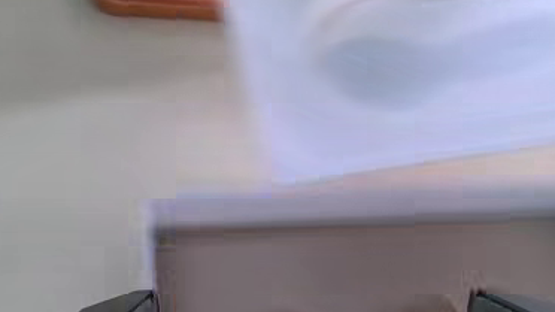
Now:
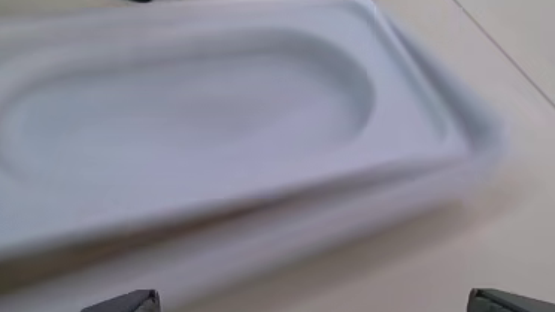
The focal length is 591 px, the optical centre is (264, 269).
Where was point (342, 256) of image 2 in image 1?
out of view
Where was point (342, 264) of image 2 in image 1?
out of view
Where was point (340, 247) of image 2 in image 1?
out of view
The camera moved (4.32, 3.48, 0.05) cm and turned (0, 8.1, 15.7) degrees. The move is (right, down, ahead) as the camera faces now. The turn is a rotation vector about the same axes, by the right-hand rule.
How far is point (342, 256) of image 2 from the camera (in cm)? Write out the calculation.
In image 1: out of view, so can't triangulate
Depth ≈ 19.2 cm
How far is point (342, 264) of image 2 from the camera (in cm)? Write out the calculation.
In image 1: out of view, so can't triangulate
Depth ≈ 19.1 cm
